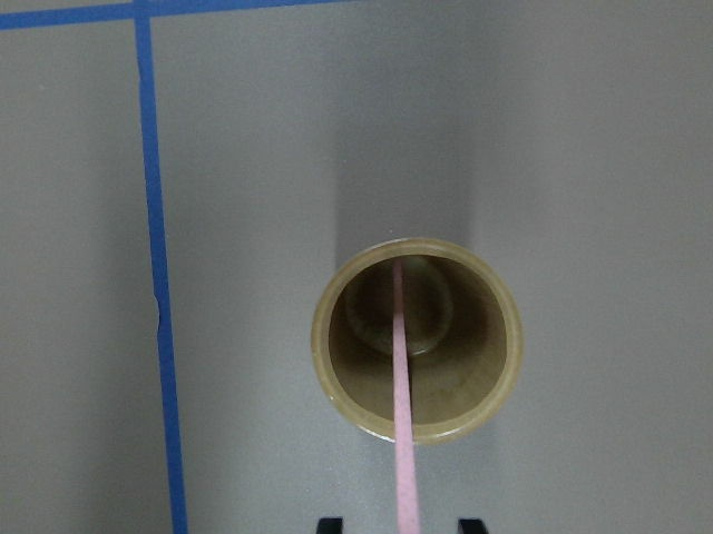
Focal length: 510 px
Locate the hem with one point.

No hem in view.

how far is the spot at (199, 376) from the spot at (647, 278) in real life
A rough figure will do. Write numbers in words.

Two hundred eighty-eight millimetres.

Find a tan cup and give the pixel.

(324, 335)

Need depth of the spot at (123, 146) from the camera. A rough figure will do. Write numbers in words.

Three hundred twenty-six millimetres.

